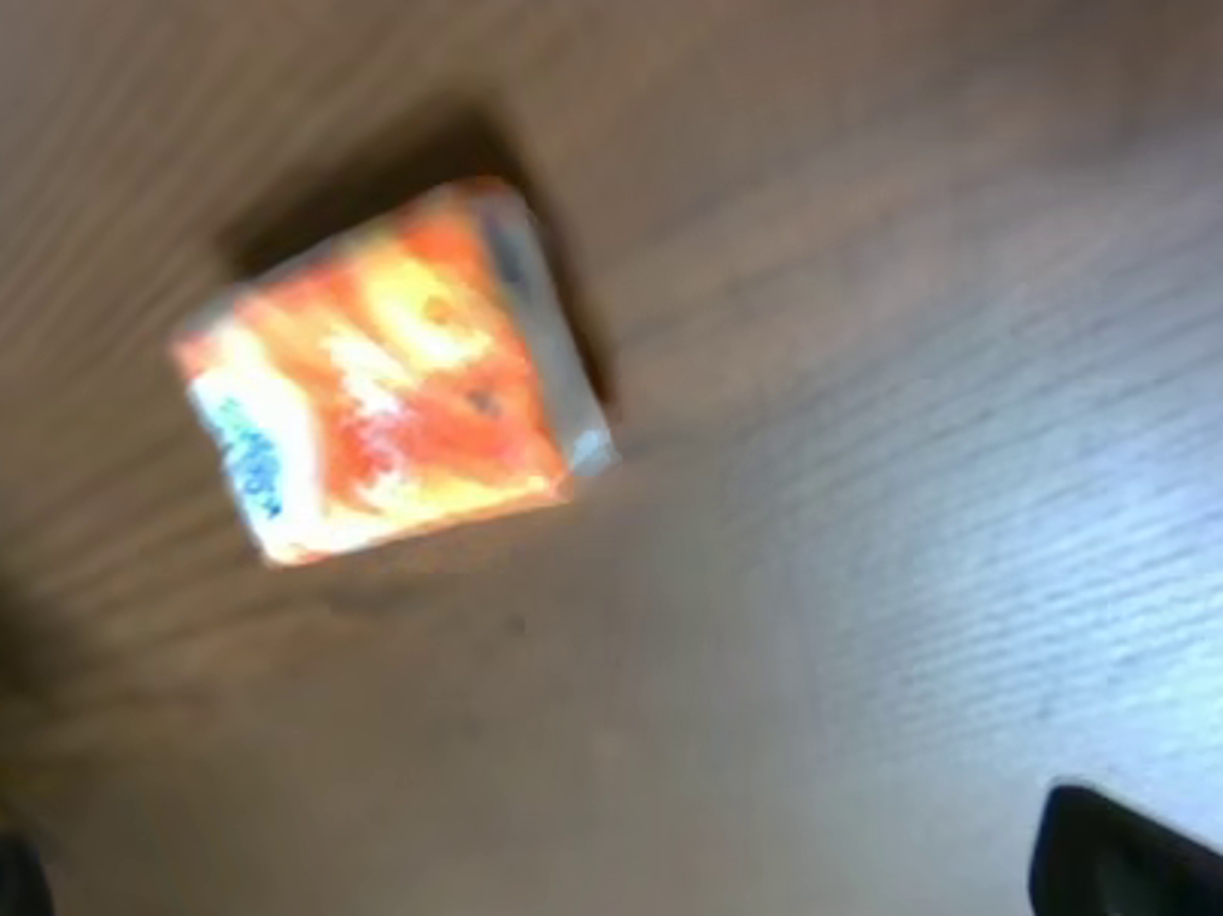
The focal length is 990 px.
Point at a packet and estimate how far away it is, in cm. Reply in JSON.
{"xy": [396, 368], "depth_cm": 16.6}
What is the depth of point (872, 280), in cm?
15.6
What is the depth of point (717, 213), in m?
0.161
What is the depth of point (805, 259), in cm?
15.9
